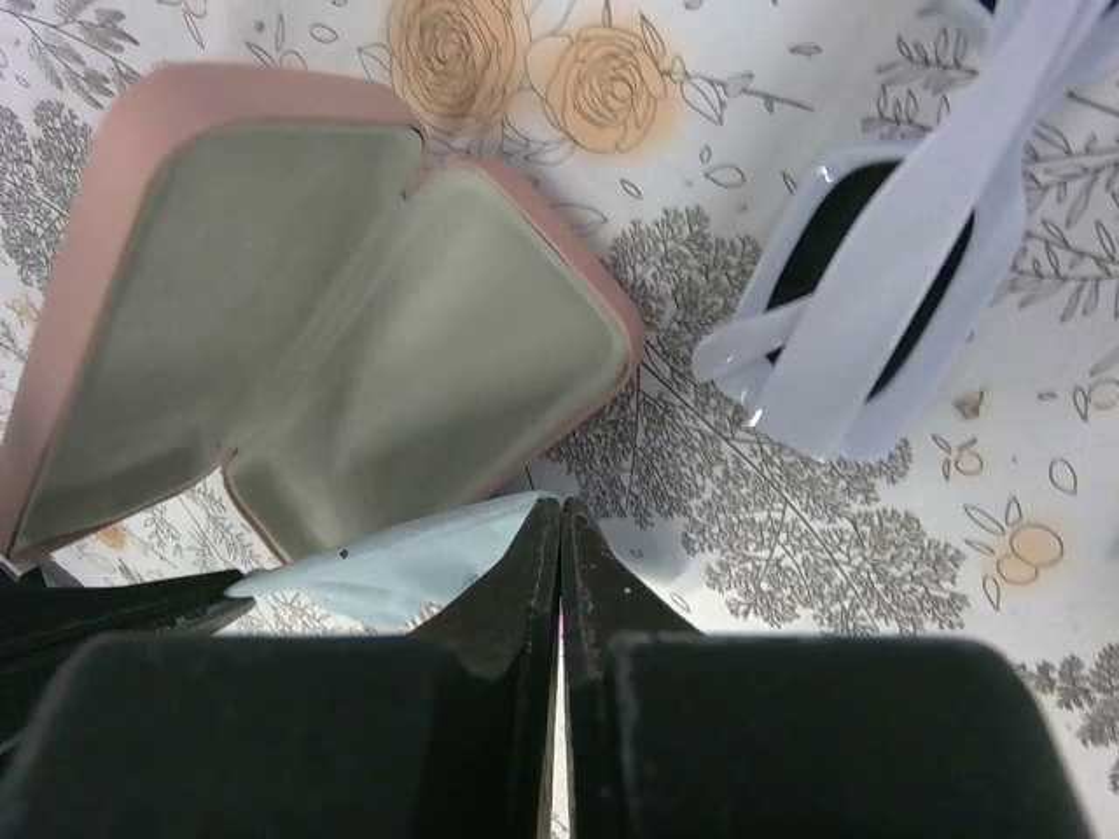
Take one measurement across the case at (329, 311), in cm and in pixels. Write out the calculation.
Real size ~ 12.5 cm
Endpoints: (41, 310), (638, 314)
Apparent size = sqrt((638 - 41)**2 + (314 - 310)**2) = 597 px
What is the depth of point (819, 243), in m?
0.142
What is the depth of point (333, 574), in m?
0.186
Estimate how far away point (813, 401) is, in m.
0.142
